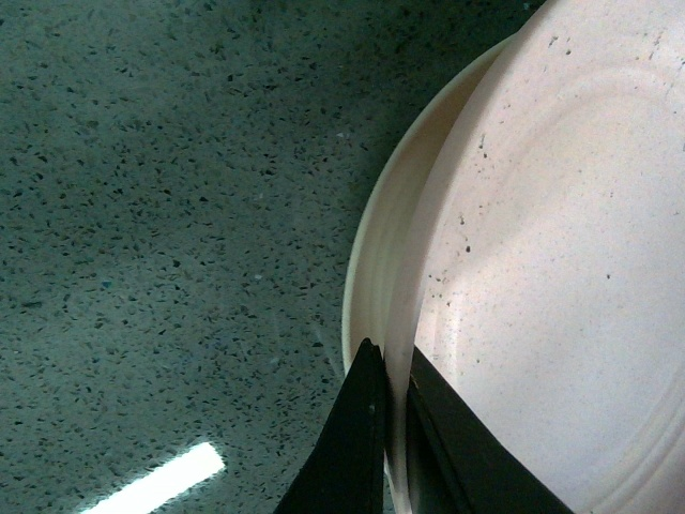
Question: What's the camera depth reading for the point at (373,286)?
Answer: 15.1 centimeters from the camera.

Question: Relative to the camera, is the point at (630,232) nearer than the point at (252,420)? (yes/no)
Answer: yes

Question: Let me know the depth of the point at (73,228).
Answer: Maybe 14.9 centimeters.

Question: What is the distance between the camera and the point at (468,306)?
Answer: Maybe 12.4 centimeters.

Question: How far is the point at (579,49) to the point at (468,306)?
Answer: Looks like 7.3 centimeters.

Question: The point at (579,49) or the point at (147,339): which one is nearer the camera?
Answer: The point at (579,49) is closer to the camera.

